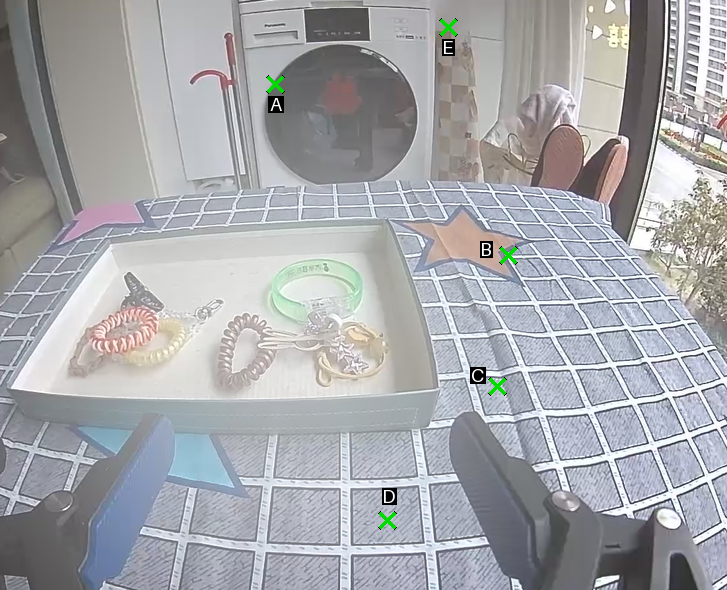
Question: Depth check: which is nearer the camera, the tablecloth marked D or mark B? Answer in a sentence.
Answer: Checking the tablecloth marked D against mark B, the one with less depth is the tablecloth marked D.

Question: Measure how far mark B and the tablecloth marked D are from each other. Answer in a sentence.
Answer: distance from mark B to the tablecloth marked D is roughly 11.7 inches

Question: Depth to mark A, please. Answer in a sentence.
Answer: The depth of mark A is 44.7 inches.

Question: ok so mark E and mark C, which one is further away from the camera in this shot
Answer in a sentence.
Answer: Measured from the camera, the farther of mark E and mark C is mark E.

